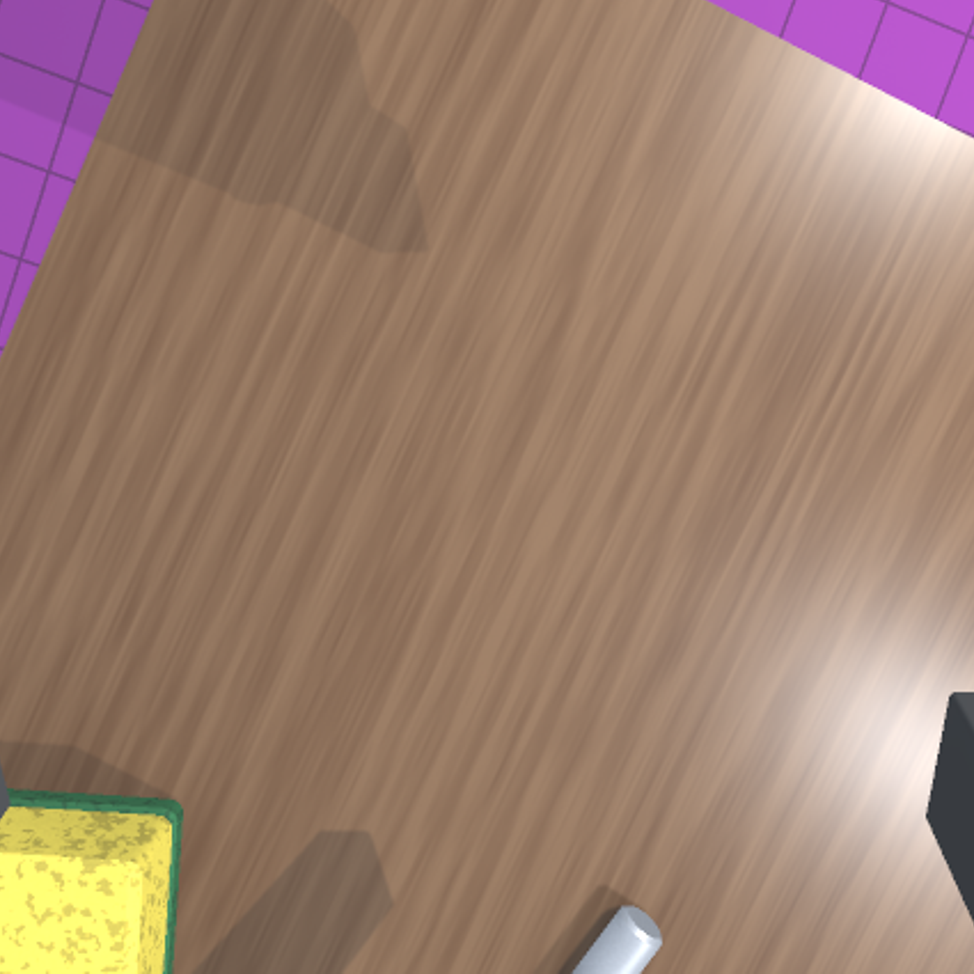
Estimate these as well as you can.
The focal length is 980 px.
(1) Report fingertip-to-sponge range.
Solution: I'd put it at 12.1 cm.
(2) How far is the spot at (95, 113) from the tool's pointing line, up or down, in the wrist camera image?
Solution: Go 5.5 cm up.
(3) how far from the spot at (947, 647) are the gripper tips right now
Solution: 14.5 cm.
(4) Ignoring left-right and up-down, how far ahead of the fingers along the approach axis is the spot at (95, 113)?
Solution: Estimated 11.7 cm.
